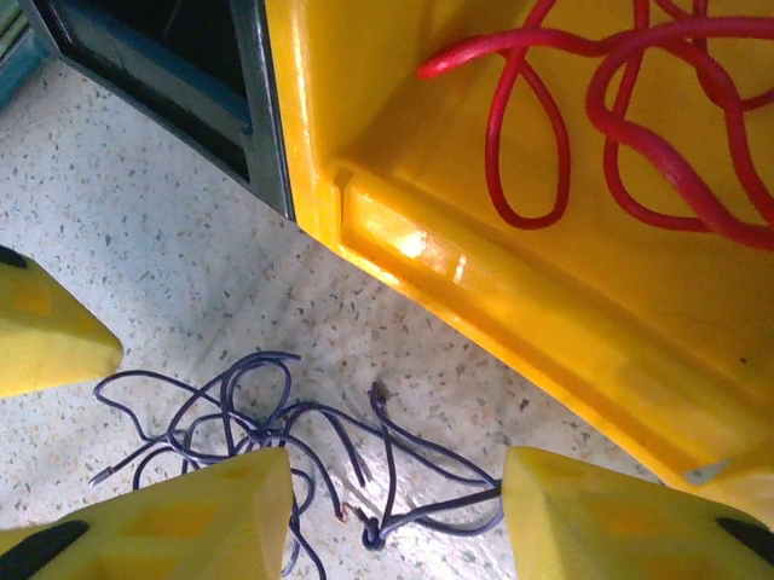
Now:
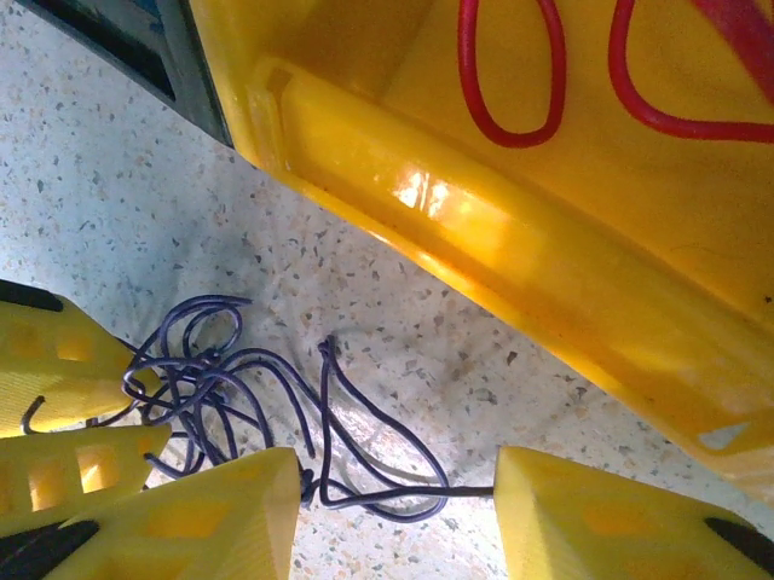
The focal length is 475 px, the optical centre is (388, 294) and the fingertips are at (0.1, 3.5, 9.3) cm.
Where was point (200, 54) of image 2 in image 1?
[281, 155]
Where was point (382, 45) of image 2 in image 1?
[420, 140]
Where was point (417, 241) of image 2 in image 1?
[447, 303]
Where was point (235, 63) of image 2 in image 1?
[310, 164]
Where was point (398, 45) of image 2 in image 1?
[432, 138]
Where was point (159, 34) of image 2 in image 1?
[246, 135]
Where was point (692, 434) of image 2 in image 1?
[679, 471]
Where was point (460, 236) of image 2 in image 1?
[480, 300]
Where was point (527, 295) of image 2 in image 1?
[537, 352]
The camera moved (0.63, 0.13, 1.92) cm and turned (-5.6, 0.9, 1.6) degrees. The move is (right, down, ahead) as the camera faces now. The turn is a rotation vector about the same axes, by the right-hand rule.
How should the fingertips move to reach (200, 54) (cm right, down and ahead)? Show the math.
In image 1: (281, 155)
Lens distortion: small
Without the rotation = (281, 155) rotated by (5.6, -0.9, -1.6) degrees = (265, 106)
Disparity in x = 265 − 200 = 65 px
Pixels from centre = 265 − 388 = -123 px
Depth = (focal length × move right − pixels from centre × move ahead) ÷ disparity = (475 × 0.63 − (-123) × 1.92) ÷ 65 = (299.25 − (-236.16)) ÷ 65 = 535.41 ÷ 65 = 8.2 cm
Right of the camera = (x − centre x) × depth ÷ focal length = (200 − 388) × 8.2 ÷ 475 = -3.2 cm
Down from the camera = (y − centre y) × depth ÷ focal length = (54 − 294) × 8.2 ÷ 475 = -4.1 cm
Offset = (right, down, depth) − fingertips = (-3.2, -4.1, 8.2) − (0.1, 3.5, 9.3) = (-3.3, -7.6, -1.1) cm
Between the fingers? no
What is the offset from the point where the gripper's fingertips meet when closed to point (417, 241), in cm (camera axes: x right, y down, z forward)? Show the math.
In image 1: (447, 303)
Lens distortion: small
Without the rotation = (447, 303) rotated by (5.6, -0.9, -1.6) degrees = (439, 255)
Disparity in x = 439 − 417 = 22 px
Pixels from centre = 439 − 388 = 51 px
Depth = (focal length × move right − pixels from centre × move ahead) ÷ disparity = (475 × 0.63 − 51 × 1.92) ÷ 22 = (299.25 − 97.92) ÷ 22 = 201.33 ÷ 22 = 9.2 cm
Right of the camera = (x − centre x) × depth ÷ focal length = (417 − 388) × 9.2 ÷ 475 = 0.6 cm
Down from the camera = (y − centre y) × depth ÷ focal length = (241 − 294) × 9.2 ÷ 475 = -1.0 cm
Offset = (right, down, depth) − fingertips = (0.6, -1.0, 9.2) − (0.1, 3.5, 9.3) = (0.5, -4.5, -0.1) cm
Between the fingers? no
